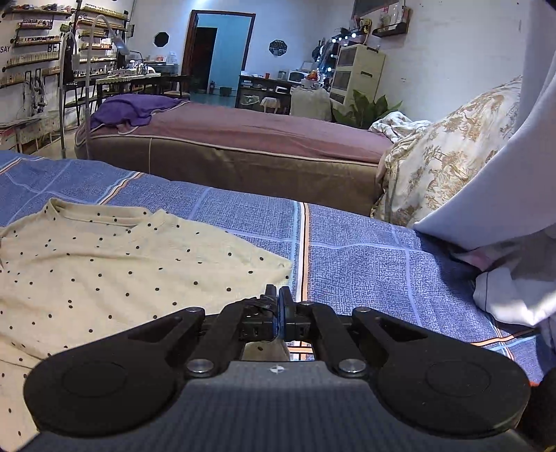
the surface at (423, 313) camera distance: 0.270 meters
the surface at (453, 228) / the surface at (295, 90) distance: 2.434 meters
the surface at (453, 228) behind the surface at (59, 218) (depth): 0.064 meters
camera depth of the surface at (160, 264): 0.259 meters
more distant of the surface at (295, 90) / the surface at (484, 333): The surface at (295, 90)
depth reading for the surface at (286, 69): 4.084 meters
Euclidean distance the surface at (286, 69) to the surface at (160, 264): 4.799 meters
